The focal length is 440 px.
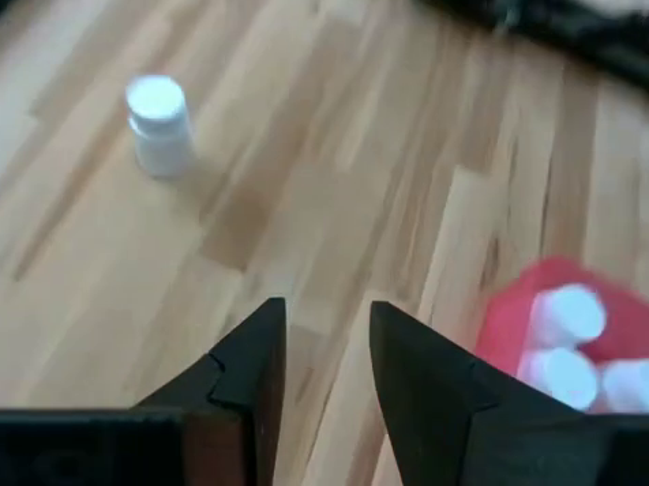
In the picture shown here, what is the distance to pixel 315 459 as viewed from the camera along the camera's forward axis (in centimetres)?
28.5

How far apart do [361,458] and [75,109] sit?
33.6 centimetres

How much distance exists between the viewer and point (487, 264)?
376 mm

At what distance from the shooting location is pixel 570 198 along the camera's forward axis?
0.43 metres

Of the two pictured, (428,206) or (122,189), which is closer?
(122,189)

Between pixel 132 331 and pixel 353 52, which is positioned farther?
pixel 353 52

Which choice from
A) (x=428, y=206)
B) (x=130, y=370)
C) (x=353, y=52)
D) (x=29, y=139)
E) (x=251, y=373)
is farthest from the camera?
(x=353, y=52)

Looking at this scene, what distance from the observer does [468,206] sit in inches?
15.55

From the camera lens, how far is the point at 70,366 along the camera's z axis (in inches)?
10.51

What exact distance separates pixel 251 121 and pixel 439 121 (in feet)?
0.59

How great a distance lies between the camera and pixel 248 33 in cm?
40.9

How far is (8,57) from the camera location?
1.104 feet

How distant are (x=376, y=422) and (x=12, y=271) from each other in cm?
26.6

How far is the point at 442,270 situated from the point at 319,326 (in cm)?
11.4

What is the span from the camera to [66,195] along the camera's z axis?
0.31 metres

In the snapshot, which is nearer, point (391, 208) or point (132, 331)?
point (132, 331)

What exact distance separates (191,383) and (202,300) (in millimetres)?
251

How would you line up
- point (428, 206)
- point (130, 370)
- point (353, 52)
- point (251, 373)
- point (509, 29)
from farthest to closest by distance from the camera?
1. point (509, 29)
2. point (353, 52)
3. point (428, 206)
4. point (130, 370)
5. point (251, 373)

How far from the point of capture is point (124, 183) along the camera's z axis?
0.32 metres

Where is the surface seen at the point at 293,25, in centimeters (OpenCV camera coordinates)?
(-3.0, -21.2, 42.7)

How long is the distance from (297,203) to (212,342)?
0.13 meters

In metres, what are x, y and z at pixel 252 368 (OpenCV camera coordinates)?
(-0.011, 0.020, 0.069)

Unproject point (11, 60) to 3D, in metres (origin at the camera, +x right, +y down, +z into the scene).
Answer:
(-0.252, -0.148, 0.337)
